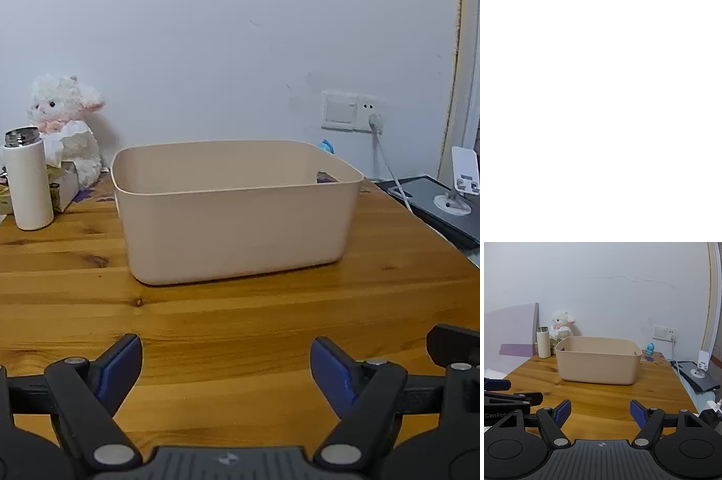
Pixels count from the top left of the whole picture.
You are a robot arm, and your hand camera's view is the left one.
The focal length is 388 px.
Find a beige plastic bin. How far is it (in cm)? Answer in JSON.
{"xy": [236, 209], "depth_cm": 39.1}
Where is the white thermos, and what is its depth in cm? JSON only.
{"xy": [27, 186], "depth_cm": 51.2}
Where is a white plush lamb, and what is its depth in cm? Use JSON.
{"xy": [68, 134], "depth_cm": 63.2}
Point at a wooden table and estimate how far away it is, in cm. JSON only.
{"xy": [208, 326], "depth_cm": 37.9}
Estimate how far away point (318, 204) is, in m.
0.418
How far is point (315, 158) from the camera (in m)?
0.558
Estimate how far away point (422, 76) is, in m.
0.831
